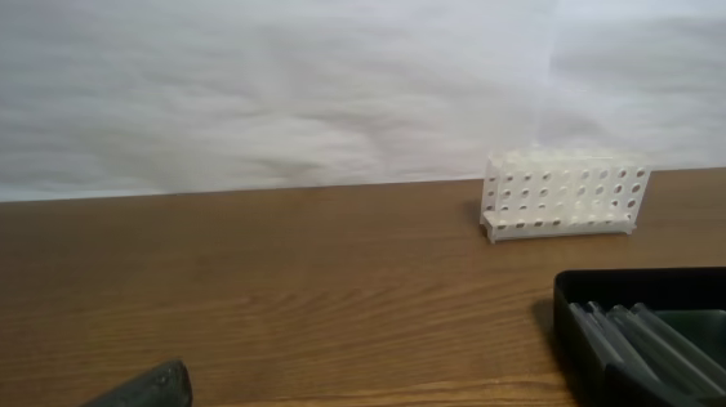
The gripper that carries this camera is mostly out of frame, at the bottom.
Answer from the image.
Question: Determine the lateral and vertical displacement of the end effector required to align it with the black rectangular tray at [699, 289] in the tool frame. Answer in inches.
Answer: right by 10.1 inches and down by 5.3 inches

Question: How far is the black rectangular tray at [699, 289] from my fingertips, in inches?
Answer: 15.1 inches

